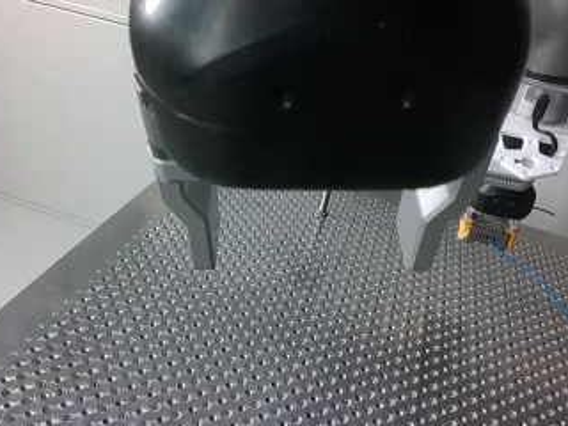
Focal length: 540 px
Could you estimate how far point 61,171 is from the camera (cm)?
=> 175.7 centimetres
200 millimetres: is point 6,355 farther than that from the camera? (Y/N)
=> Y
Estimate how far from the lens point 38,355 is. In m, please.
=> 0.491 metres
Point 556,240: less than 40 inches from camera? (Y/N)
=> Y
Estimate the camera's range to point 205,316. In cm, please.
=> 57.7 centimetres
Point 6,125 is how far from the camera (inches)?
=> 68.0 inches
